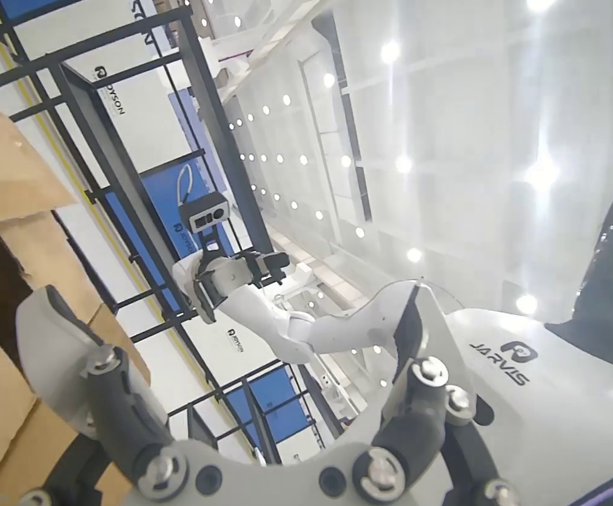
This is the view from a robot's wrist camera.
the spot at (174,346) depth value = 298 cm.
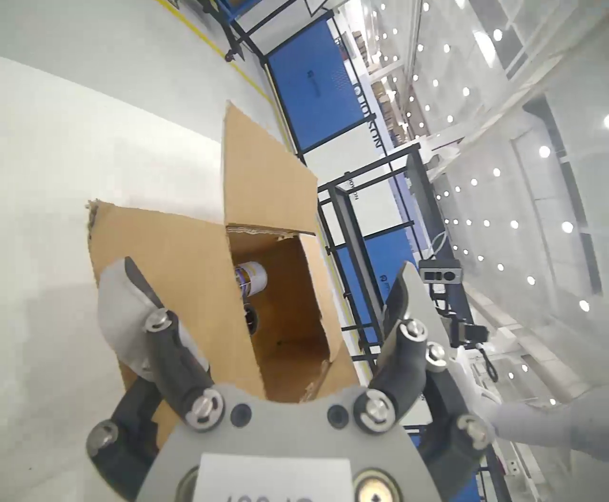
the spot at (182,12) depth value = 170 cm.
